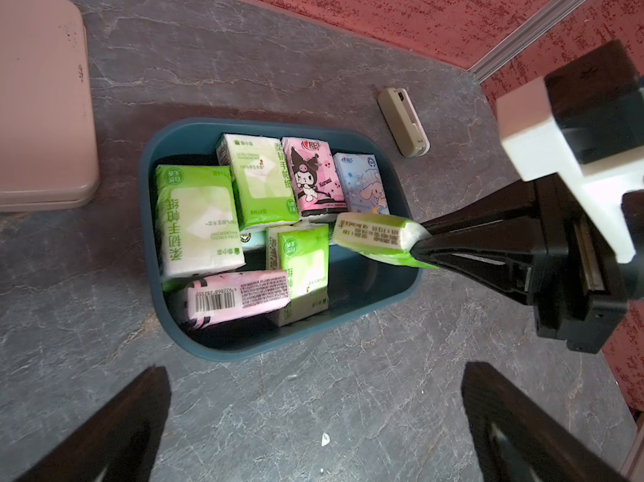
[request] How much further along its pointing direction must the tool tip go to reach the level of the pink packet at pixel (312, 175)?
[reply] 19.9 centimeters
[request] Estimate how much forward motion is left before the fingertips draw level with the green packet at pixel (380, 236).
[reply] 12.4 centimeters
[request] Can you tell me the distance from the gripper's fingers to the pink case at pixel (27, 136)?
[reply] 23.9 centimeters
[request] Is the green packet at pixel (380, 236) further left than the gripper is? Reply YES or NO.
[reply] NO
